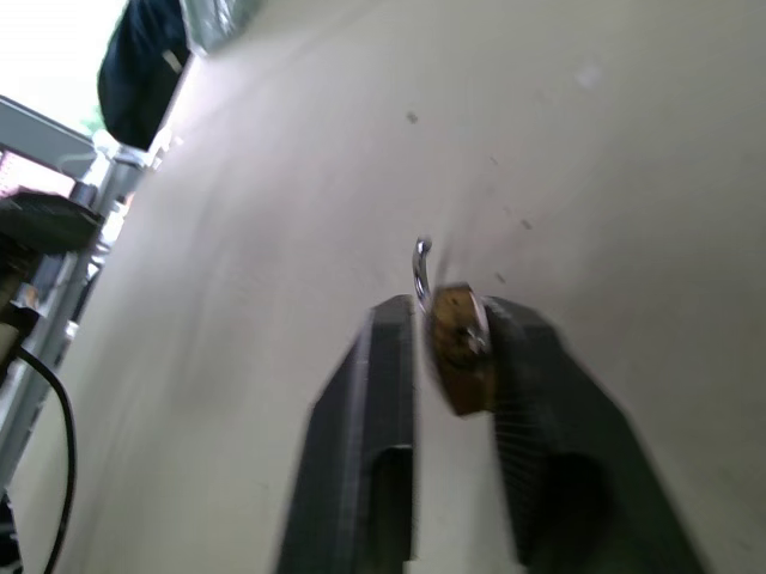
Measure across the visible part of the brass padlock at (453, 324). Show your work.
Real span ~ 1.2 cm
Opposite edges: (425, 330), (487, 318)
Span in the image = sqrt((487 - 425)**2 + (330 - 318)**2) = 63 px
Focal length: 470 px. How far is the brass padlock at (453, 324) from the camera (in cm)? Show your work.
Depth = focal length * real span / span in the image = 470 * 1.2 / 63 = 9.0 cm
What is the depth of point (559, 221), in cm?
11.5
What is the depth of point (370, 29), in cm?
23.1
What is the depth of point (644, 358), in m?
0.088
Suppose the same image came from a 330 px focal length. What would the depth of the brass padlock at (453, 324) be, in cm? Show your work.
Depth = focal length * real span / span in the image = 330 * 1.2 / 63 = 6.3 cm
